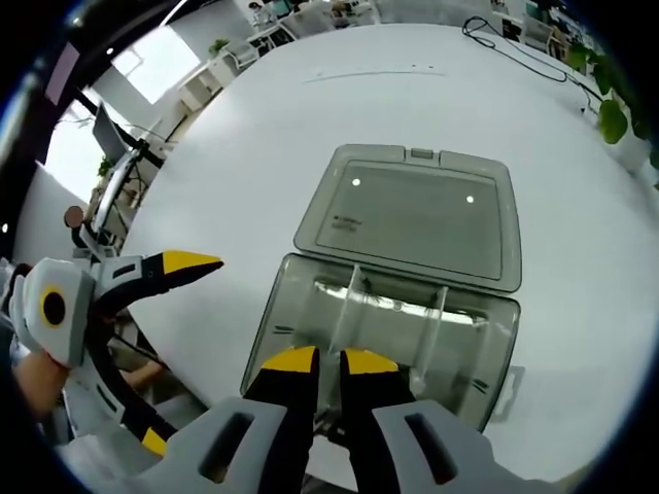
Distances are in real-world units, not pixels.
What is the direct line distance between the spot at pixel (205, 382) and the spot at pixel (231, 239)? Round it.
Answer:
18 cm
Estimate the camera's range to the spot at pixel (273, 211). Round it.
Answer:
24 cm
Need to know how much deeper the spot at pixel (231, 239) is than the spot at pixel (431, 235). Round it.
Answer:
10 cm
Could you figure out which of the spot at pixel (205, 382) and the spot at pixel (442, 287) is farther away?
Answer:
the spot at pixel (205, 382)
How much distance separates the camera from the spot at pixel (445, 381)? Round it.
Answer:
12 cm
